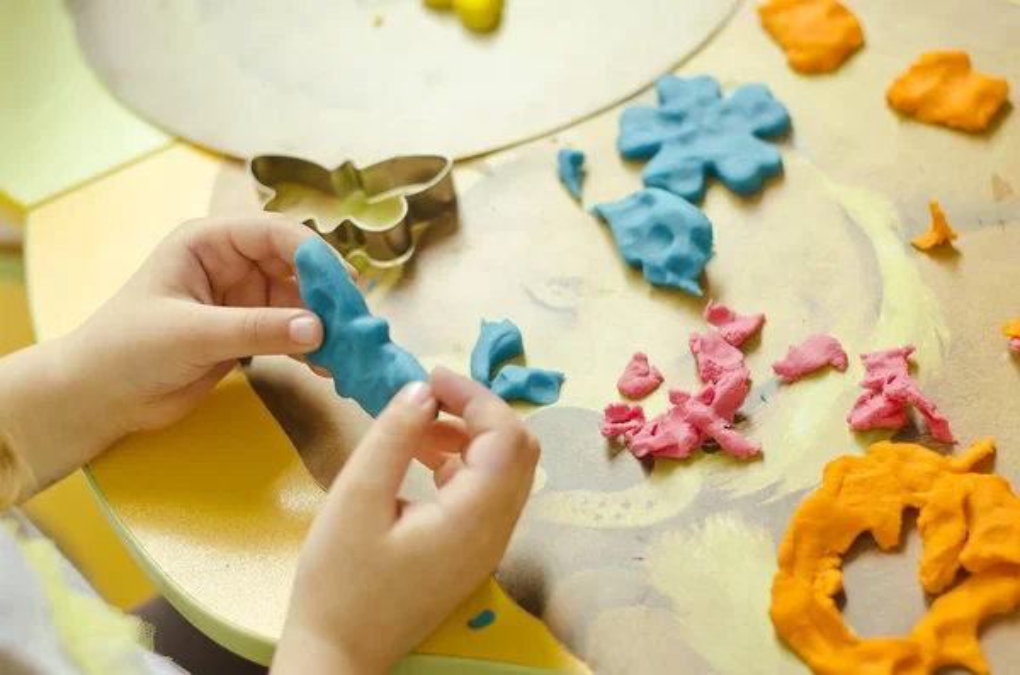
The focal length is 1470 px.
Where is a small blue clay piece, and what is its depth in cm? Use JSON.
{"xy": [351, 332], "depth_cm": 45.0}
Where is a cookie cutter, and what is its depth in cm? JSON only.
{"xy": [361, 201], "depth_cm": 55.8}
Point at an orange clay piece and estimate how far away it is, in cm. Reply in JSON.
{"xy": [947, 92], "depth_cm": 54.7}
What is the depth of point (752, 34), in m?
0.593
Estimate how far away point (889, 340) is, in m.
0.482
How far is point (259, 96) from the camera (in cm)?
60.6
